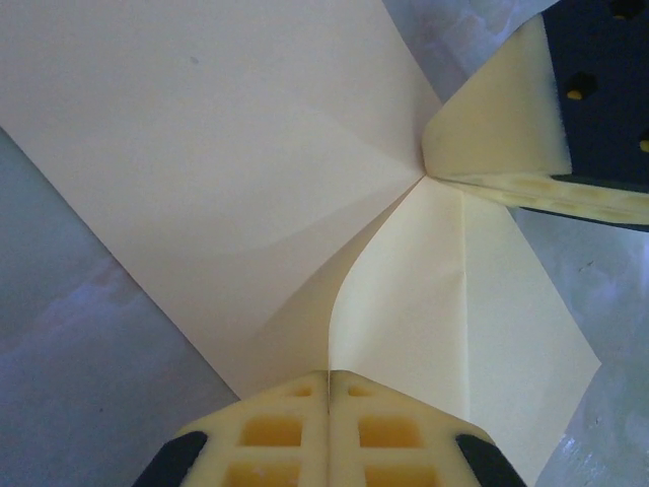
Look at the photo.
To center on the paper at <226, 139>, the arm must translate left.
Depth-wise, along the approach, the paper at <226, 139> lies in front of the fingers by 2.3 cm.
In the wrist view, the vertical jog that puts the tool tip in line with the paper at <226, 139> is 4.8 cm up.
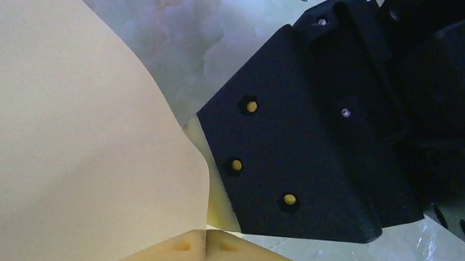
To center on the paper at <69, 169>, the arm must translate left.
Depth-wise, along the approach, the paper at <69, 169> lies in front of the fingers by 3.3 cm.
